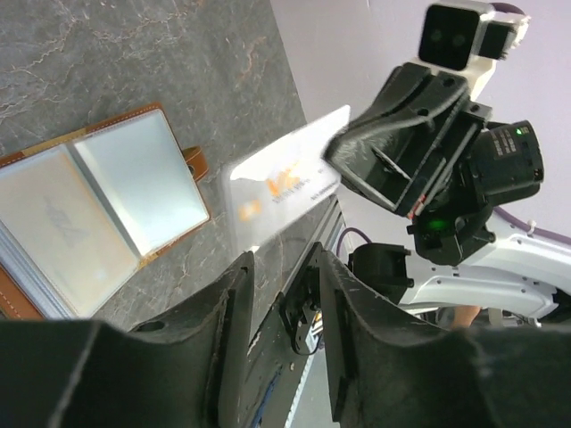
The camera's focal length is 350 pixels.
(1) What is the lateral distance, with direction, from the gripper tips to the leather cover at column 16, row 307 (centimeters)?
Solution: It comes to 14.0 cm left.
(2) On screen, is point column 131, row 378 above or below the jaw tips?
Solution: In the photo, point column 131, row 378 is below the jaw tips.
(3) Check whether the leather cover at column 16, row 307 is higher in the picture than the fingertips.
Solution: Nope.
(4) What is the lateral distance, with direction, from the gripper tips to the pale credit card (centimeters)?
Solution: It comes to 0.6 cm left.
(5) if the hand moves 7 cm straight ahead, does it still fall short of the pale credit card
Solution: nope
